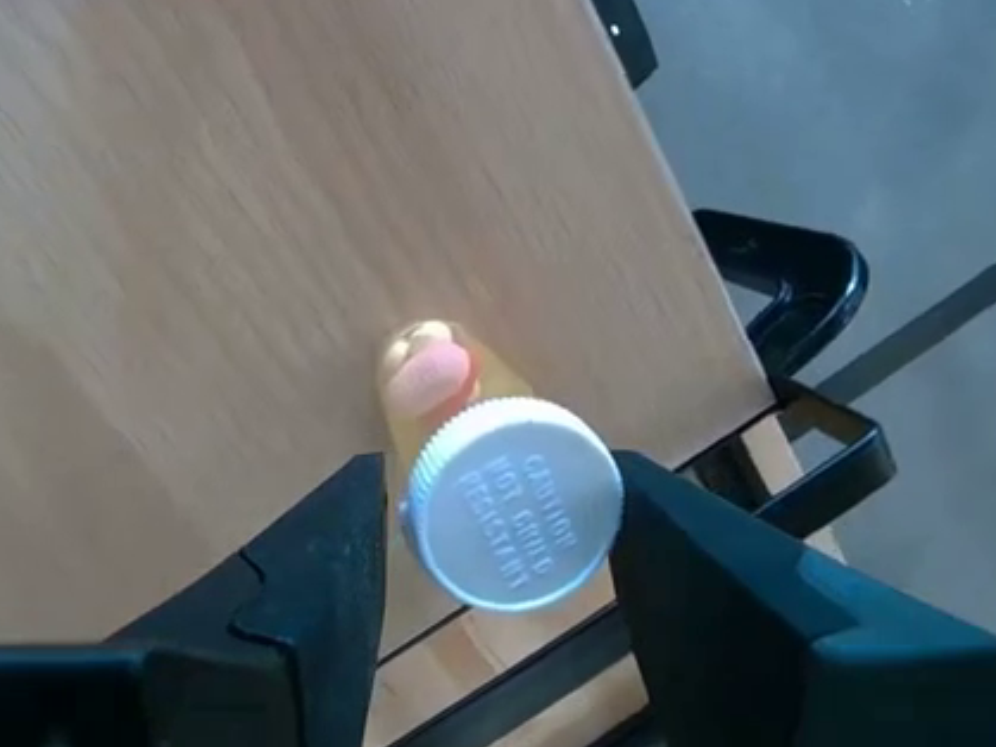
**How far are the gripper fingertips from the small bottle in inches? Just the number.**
0.8

